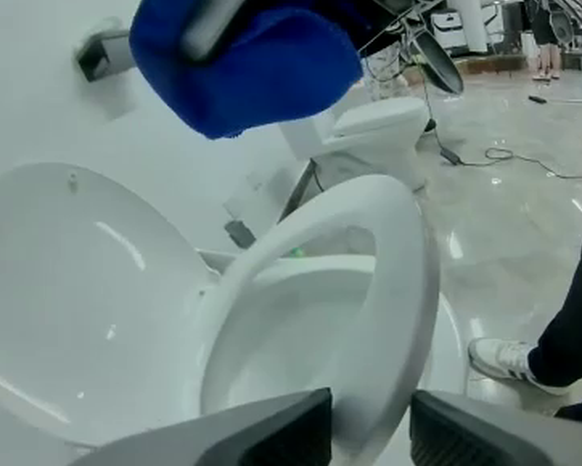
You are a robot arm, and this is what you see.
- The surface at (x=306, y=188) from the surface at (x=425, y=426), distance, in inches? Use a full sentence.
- From the surface at (x=306, y=188) to the surface at (x=425, y=426) it is 66.6 inches.
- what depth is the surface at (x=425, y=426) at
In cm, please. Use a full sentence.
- The depth of the surface at (x=425, y=426) is 6.9 centimeters.
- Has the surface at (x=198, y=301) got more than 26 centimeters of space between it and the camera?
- yes
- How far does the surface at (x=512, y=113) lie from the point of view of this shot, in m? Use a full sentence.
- The surface at (x=512, y=113) has a depth from the camera of 1.400 meters.
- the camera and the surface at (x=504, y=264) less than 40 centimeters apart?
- no
